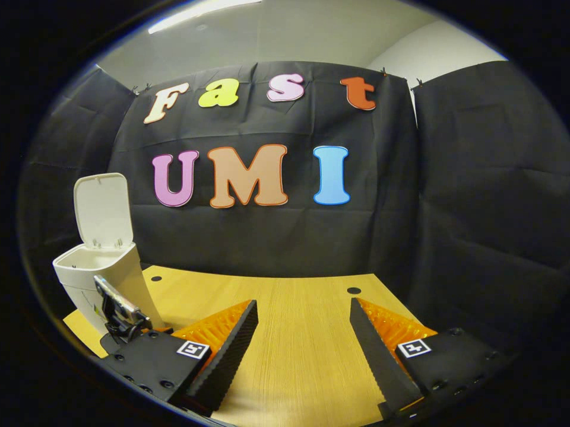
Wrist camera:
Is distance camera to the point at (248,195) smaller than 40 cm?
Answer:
no
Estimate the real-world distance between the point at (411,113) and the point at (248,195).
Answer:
Close to 97.4 cm.
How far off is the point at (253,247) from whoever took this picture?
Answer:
Its depth is about 82.6 cm.
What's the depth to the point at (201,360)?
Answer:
The camera is 5.7 cm from the point at (201,360).
